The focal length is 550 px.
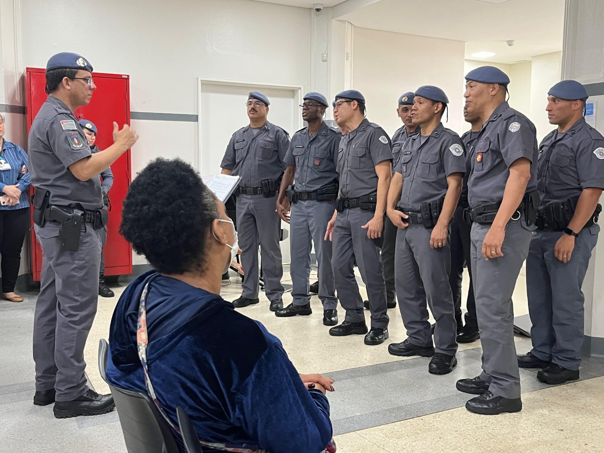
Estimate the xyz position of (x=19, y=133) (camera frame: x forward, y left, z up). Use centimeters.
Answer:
(511, 263, 87)

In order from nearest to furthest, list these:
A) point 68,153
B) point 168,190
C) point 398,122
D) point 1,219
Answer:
1. point 168,190
2. point 68,153
3. point 1,219
4. point 398,122

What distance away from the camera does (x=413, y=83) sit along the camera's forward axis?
706 centimetres

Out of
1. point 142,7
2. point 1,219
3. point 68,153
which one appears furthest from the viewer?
point 142,7

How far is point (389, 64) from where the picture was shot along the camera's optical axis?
22.5ft

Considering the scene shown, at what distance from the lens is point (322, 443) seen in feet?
3.71

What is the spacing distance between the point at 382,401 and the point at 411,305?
81 cm

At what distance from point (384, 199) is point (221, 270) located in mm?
2485

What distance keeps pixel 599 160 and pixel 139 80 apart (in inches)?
173

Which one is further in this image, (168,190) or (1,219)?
(1,219)

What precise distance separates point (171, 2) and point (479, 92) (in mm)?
4029

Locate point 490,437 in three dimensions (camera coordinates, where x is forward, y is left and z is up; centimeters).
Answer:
(240, -83, -92)

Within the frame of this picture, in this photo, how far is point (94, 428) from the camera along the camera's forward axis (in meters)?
2.48

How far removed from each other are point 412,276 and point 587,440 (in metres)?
1.30

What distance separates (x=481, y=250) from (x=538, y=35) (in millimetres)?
5738

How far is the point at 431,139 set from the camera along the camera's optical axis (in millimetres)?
3238

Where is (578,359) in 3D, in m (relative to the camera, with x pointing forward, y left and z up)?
(3.08, -1.55, -0.75)

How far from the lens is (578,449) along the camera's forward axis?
229 cm

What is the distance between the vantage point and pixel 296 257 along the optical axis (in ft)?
14.6

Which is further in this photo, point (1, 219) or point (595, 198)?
point (1, 219)

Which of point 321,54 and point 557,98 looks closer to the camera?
point 557,98

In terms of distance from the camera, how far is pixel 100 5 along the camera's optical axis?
212 inches

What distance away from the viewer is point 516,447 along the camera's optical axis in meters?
2.31
